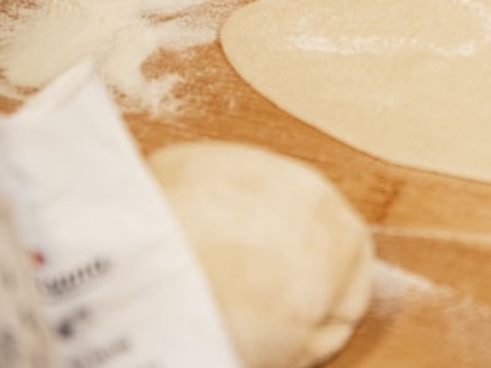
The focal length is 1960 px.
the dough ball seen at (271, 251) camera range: 74.0 cm
